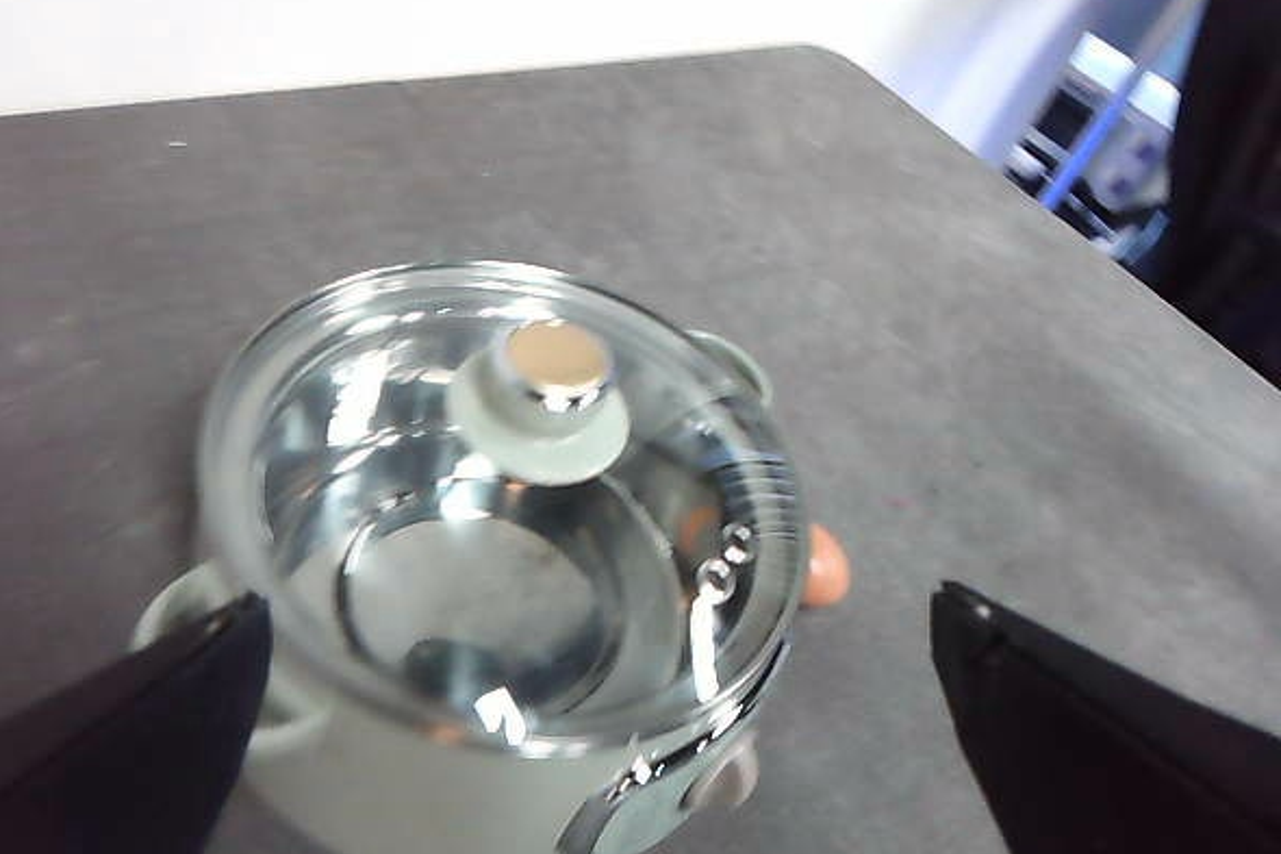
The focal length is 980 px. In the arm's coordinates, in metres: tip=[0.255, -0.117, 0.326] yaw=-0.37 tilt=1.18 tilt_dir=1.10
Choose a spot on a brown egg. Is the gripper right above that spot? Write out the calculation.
Brown egg: pixel (830, 570)
Spot straight below the gripper: below the image
Offset right in the image: about 0.203 m
Offset up in the image: about 0.264 m
Image right, in the arm's axes = (cos(yaw), sin(yaw)) = (cos(-0.37), sin(-0.37)) = (0.932, -0.362)
Image up, in the arm's axes = (-sin(yaw), cos(yaw)) = (0.362, 0.932)
Move = offset right * image right + offset up * image up = 0.203 * (0.932, -0.362) + 0.264 * (0.362, 0.932) = (0.285, 0.173) m
New position = tip + move = (0.255, -0.117) + (0.285, 0.173) = (0.540, 0.056) m
Distance to move = sqrt(0.285^2 + 0.173^2) = 0.333 m
Lined up (within 0.02 m)? 0.333 >= 0.02, so no
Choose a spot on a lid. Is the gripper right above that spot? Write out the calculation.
Lid: pixel (506, 505)
Spot straight below the gripper: below the image
Offset right in the image: about 0.018 m
Offset up in the image: about 0.266 m
Image right, in the arm's axes = (cos(yaw), sin(yaw)) = (cos(-0.37), sin(-0.37)) = (0.932, -0.362)
Image up, in the arm's axes = (-sin(yaw), cos(yaw)) = (0.362, 0.932)
Move = offset right * image right + offset up * image up = 0.018 * (0.932, -0.362) + 0.266 * (0.362, 0.932) = (0.113, 0.241) m
New position = tip + move = (0.255, -0.117) + (0.113, 0.241) = (0.368, 0.124) m
Distance to move = sqrt(0.113^2 + 0.241^2) = 0.266 m
Lined up (within 0.02 m)? 0.266 >= 0.02, so no
